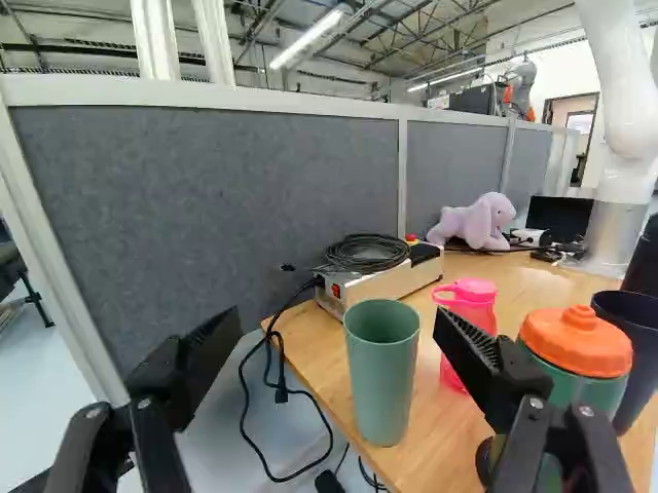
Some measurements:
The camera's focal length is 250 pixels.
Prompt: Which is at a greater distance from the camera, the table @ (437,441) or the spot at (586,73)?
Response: the spot at (586,73)

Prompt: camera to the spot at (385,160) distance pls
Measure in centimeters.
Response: 74.1cm

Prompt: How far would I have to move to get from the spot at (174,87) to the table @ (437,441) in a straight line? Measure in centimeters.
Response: 65.7cm

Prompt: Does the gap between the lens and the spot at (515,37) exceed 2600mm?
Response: yes

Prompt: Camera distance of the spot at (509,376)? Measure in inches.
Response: 4.3in

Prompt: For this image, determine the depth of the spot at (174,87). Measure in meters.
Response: 0.406m

